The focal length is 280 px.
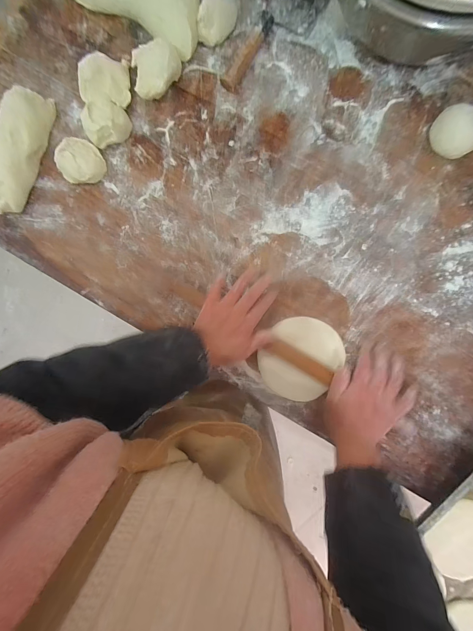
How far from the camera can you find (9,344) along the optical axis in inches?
43.08

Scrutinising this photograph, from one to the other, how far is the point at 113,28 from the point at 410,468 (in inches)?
32.31

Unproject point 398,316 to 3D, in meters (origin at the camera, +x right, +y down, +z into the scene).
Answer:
(0.250, 0.002, 0.428)

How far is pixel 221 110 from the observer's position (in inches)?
16.99

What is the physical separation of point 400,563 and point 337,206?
1.460 feet

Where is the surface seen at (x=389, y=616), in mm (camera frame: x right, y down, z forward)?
(149, 293, 270)

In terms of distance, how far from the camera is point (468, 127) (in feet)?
1.177

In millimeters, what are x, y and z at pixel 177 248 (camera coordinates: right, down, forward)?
(-96, -109, 455)

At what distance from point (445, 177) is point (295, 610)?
0.520 m

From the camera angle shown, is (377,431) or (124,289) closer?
(377,431)

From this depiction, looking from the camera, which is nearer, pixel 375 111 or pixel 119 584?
pixel 119 584

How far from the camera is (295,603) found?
0.505ft

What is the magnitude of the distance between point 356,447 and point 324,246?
0.295 metres

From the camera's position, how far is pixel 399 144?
412 millimetres

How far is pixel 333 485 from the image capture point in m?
0.350

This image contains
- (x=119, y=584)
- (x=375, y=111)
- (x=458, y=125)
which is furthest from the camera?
(x=375, y=111)

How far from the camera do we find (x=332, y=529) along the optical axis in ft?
1.089

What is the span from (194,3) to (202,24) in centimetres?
2.7

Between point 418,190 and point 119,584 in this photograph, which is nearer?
point 119,584

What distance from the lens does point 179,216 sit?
0.453 meters

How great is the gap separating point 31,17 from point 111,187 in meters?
0.282

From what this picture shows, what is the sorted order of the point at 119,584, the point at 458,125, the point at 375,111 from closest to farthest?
1. the point at 119,584
2. the point at 458,125
3. the point at 375,111

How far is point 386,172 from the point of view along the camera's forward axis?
415 millimetres
